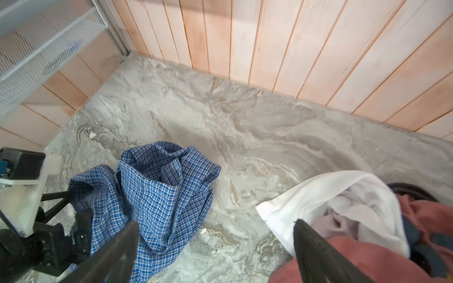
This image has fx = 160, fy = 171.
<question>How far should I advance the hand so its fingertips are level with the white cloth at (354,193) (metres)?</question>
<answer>0.141 m</answer>
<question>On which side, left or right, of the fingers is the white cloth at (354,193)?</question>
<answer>right</answer>
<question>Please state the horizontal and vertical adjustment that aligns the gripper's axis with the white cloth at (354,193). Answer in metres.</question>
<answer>0.243 m right / 0.115 m down</answer>
